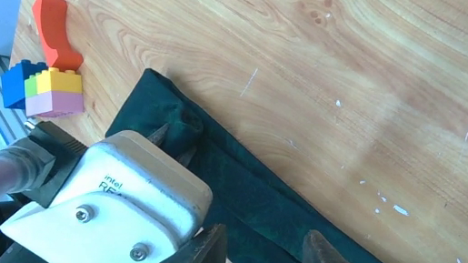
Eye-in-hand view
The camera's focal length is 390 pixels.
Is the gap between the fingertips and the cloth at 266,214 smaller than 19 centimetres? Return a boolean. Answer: true
